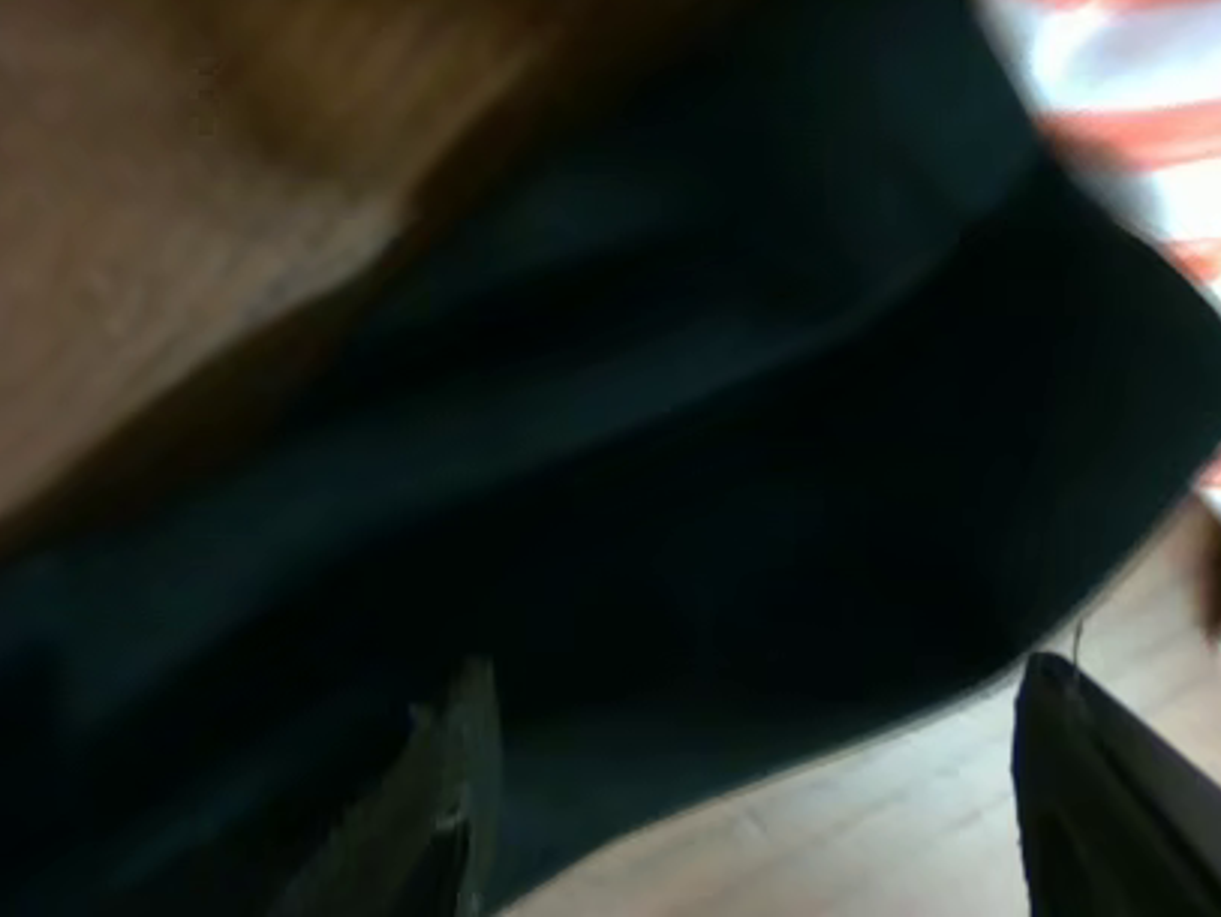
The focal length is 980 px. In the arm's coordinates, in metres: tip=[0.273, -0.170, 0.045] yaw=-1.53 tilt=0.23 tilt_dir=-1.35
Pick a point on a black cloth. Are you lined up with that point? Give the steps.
Black cloth: pixel (729, 449)
Where the gripper would land: (672, 462)
Offset right in the picture ≈ 0.009 m
Offset up in the picture ≈ 0.002 m
Picture right, in the arm's axes = (cos(yaw), sin(yaw)) = (cos(-1.53), sin(-1.53)) = (0.041, -0.999)
Picture up, in the arm's axes = (-sin(yaw), cos(yaw)) = (0.999, 0.041)
Move = offset right × picture right + offset up × picture up = 0.009 × (0.041, -0.999) + 0.002 × (0.999, 0.041) = (0.002, -0.009) m
Target = tip + move = (0.273, -0.170) + (0.002, -0.009) = (0.275, -0.179) m
Length of the move = √(0.002² + (-0.009)²) = 0.009 m
Lined up (within 0.02 m)? 0.009 < 0.02, so yes
